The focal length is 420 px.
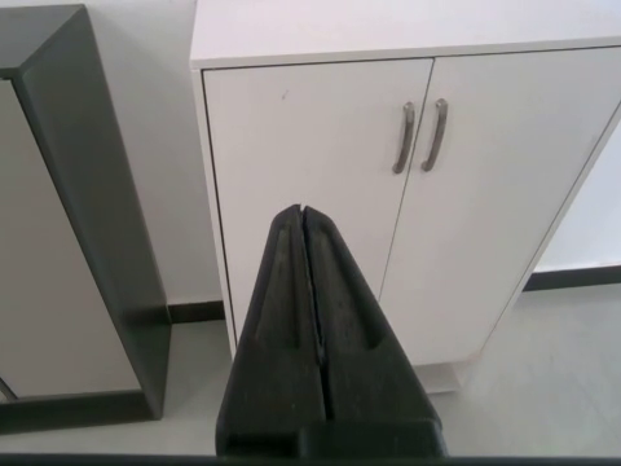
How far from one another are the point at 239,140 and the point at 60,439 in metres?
0.84

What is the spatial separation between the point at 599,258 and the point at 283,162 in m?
1.18

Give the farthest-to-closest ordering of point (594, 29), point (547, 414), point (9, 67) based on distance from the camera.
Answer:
point (547, 414) → point (594, 29) → point (9, 67)

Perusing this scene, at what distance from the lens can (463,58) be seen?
1.655ft

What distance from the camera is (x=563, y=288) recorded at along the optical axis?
1315 mm

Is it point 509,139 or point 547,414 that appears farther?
point 547,414

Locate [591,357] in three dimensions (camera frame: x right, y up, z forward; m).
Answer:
(0.735, -0.329, 1.162)

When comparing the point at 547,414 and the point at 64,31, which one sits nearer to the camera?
the point at 64,31

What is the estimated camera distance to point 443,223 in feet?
2.20

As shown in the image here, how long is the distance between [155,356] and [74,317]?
11.88 inches

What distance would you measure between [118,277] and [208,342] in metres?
0.45

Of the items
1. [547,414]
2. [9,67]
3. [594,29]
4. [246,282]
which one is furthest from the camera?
[547,414]

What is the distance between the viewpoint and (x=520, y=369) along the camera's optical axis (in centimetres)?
111.7

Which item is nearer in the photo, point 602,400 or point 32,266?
point 32,266

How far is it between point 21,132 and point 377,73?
42.4 cm

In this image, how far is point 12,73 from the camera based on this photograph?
0.43 meters

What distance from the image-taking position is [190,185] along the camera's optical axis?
88.7cm

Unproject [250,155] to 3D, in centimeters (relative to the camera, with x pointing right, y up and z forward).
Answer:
(-7.7, 9.9, 53.6)

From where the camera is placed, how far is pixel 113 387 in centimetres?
82.2

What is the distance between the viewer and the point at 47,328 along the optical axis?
680 millimetres

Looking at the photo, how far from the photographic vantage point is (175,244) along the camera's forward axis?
38.67 inches

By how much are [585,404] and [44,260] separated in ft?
4.02

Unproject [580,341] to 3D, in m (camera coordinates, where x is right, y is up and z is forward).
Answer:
(0.726, -0.293, 1.197)
